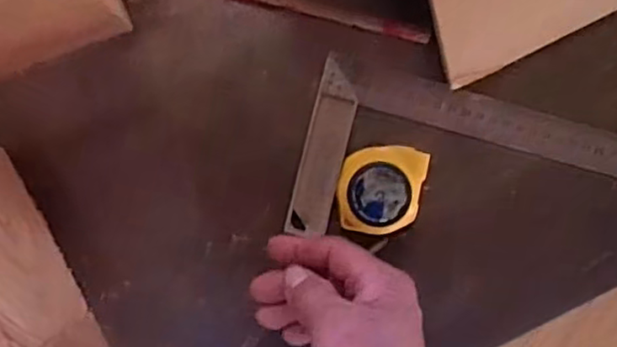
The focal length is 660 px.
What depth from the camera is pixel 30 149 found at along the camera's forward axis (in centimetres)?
44.0

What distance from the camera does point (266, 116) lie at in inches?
17.38

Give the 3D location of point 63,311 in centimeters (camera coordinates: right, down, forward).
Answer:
(-14.6, 8.3, 40.0)

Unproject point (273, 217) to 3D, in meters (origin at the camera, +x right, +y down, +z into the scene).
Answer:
(-0.023, 0.030, 0.442)

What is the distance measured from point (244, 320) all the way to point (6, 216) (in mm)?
159

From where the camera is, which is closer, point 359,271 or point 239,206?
point 359,271

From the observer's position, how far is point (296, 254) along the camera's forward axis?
39.3 centimetres

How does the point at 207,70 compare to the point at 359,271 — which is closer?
the point at 359,271

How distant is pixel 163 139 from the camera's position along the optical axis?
44.5cm

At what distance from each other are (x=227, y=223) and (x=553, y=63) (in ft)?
0.809

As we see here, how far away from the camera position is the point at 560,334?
1.213m

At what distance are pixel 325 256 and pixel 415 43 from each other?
0.521 ft

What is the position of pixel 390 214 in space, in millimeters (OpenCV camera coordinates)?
(53, 27, 415)

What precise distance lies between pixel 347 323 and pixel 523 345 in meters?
1.006

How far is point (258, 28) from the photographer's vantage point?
0.442 metres

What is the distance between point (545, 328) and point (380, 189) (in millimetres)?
953

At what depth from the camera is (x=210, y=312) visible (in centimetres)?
44.8

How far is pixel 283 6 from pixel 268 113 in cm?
7.0

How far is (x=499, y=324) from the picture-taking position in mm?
462

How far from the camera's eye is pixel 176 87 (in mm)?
442
